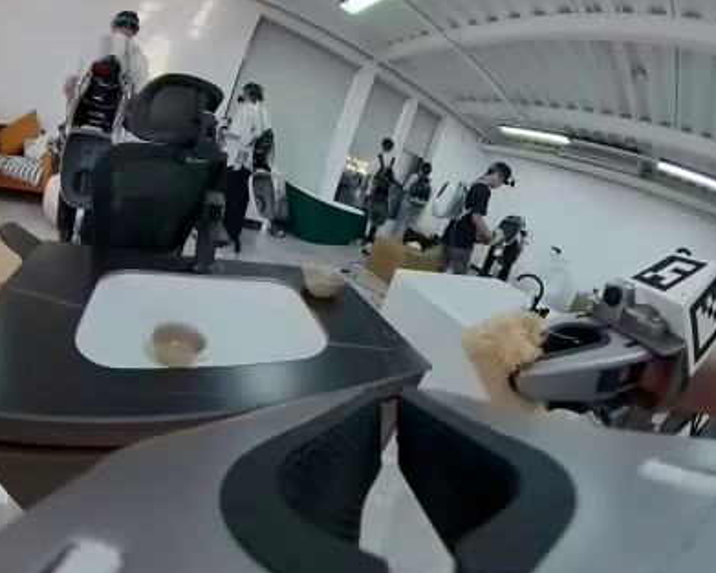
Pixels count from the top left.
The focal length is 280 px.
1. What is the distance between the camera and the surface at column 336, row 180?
Depth: 401.0 cm.
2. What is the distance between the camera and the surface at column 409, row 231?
Depth: 326.6 cm.
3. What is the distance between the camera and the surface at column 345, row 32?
Depth: 271.9 cm.
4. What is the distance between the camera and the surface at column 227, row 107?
Depth: 287.7 cm.
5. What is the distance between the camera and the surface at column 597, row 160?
Depth: 283.6 cm.
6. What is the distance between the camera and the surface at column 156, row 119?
Depth: 52.7 cm.
